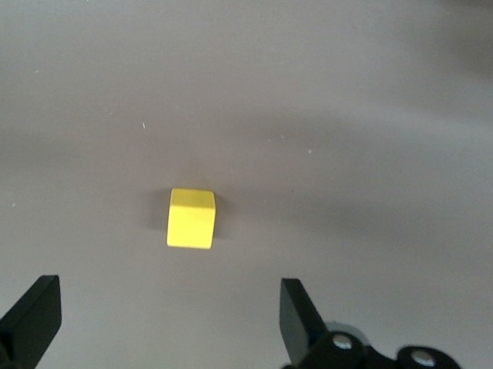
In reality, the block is 4.9 cm wide.
